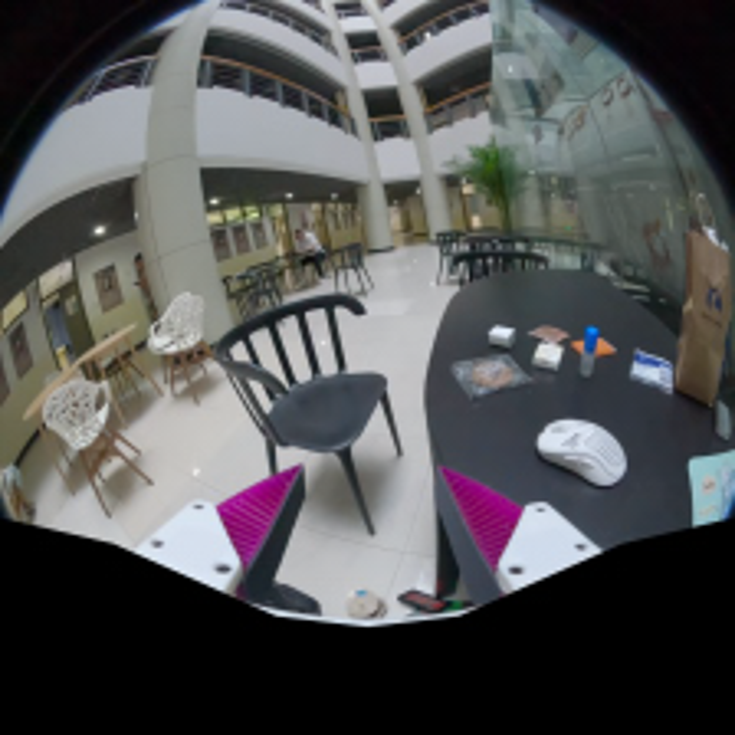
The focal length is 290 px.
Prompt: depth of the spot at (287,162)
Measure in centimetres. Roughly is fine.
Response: 405cm

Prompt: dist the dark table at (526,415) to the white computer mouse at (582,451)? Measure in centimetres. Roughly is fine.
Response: 12cm

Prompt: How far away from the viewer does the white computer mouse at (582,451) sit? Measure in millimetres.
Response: 228mm

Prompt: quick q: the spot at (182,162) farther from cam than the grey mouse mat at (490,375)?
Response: yes

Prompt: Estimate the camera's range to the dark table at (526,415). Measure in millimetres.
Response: 342mm

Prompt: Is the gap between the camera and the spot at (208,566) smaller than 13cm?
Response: yes

